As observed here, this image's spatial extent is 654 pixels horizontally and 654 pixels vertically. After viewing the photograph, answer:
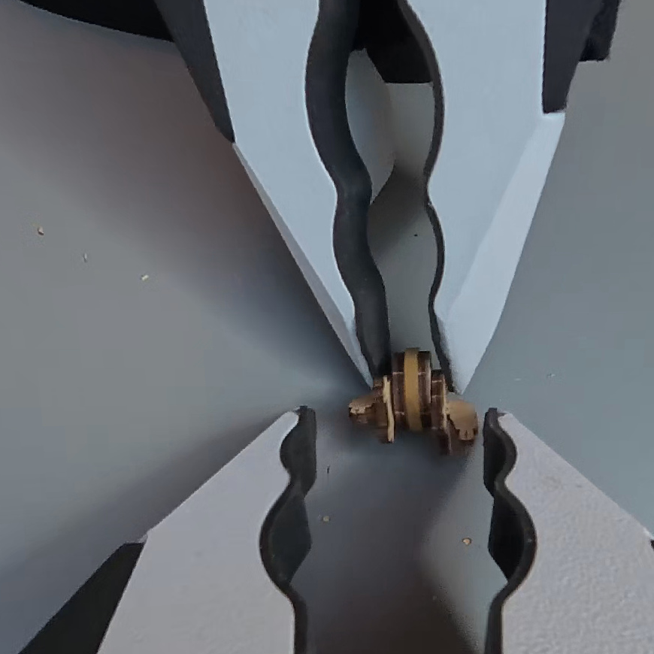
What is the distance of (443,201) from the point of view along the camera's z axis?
5.02 inches

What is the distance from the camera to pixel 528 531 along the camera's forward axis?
87 mm

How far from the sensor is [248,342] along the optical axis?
0.559 feet

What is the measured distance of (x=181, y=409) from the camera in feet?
0.526

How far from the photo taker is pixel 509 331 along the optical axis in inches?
6.80

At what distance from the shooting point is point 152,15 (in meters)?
0.220

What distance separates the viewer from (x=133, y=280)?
18.0 cm
